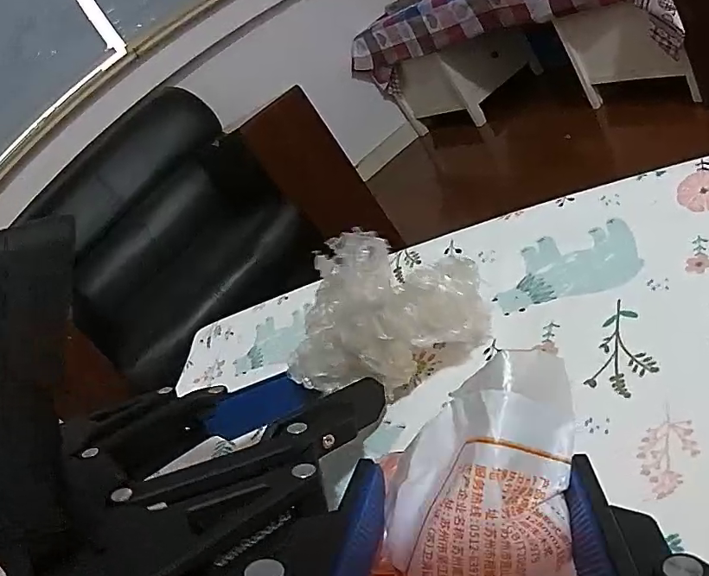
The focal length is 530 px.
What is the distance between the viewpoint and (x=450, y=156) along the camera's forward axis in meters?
1.84

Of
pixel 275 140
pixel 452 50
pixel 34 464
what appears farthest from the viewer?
pixel 452 50

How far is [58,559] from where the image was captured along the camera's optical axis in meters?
0.10

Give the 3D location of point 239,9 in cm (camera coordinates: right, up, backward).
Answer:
(-46.4, 100.9, -173.2)

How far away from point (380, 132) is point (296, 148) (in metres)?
1.04

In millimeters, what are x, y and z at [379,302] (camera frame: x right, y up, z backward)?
(9, -6, -204)

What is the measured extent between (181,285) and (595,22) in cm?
128.1

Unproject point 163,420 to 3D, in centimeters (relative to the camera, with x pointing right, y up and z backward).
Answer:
(-7.4, -4.8, -19.0)

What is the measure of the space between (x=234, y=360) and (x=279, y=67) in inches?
70.25

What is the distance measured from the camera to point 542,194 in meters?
1.27

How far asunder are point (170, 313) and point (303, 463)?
1.08m

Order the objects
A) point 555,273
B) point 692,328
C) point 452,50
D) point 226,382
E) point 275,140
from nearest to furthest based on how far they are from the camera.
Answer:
point 692,328 → point 555,273 → point 226,382 → point 275,140 → point 452,50

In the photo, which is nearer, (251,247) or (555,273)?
(555,273)

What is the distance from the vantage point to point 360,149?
2120mm

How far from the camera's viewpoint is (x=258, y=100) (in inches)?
73.36

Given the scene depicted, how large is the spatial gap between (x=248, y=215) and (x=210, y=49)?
823 millimetres

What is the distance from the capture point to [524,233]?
237 millimetres

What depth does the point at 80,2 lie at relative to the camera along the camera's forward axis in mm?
1474

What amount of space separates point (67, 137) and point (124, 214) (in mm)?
380

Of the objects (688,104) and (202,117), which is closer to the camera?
(688,104)

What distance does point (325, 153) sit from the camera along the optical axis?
1224 millimetres

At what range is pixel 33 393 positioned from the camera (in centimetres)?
10.4

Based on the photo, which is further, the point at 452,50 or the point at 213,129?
the point at 452,50
